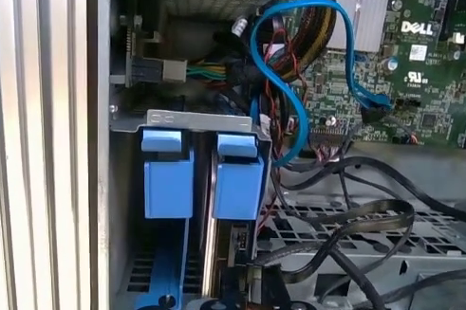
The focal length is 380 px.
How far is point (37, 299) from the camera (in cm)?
34.2
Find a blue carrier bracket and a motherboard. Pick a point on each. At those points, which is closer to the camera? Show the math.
Blue carrier bracket: at (239, 185), depth ≈ 16.7 cm
Motherboard: at (445, 60), depth ≈ 29.8 cm
Depths: 16.7 < 29.8
Closer to the camera: blue carrier bracket
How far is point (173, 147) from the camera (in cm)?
15.6
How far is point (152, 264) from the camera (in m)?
0.26
